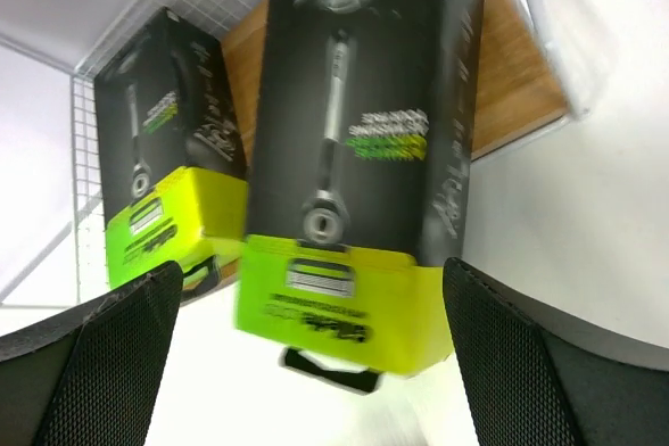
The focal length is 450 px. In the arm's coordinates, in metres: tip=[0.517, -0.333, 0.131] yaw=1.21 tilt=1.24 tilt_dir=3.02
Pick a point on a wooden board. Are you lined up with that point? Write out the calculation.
Wooden board: pixel (519, 95)
Spot straight below the gripper: (348, 278)
Offset right in the picture ≈ 0.061 m
Offset up in the picture ≈ 0.090 m
Picture right, in the arm's axes = (cos(yaw), sin(yaw)) = (cos(1.21), sin(1.21)) = (0.353, 0.936)
Picture up, in the arm's axes = (-sin(yaw), cos(yaw)) = (-0.936, 0.353)
Move = offset right * picture right + offset up * picture up = 0.061 * (0.353, 0.936) + 0.090 * (-0.936, 0.353) = (-0.063, 0.089) m
Goal = tip + move = (0.517, -0.333) + (-0.063, 0.089) = (0.454, -0.244) m
Length of the move = sqrt((-0.063)^2 + 0.089^2) = 0.109 m
Lined up (within 0.02 m)? 0.109 >= 0.02, so no
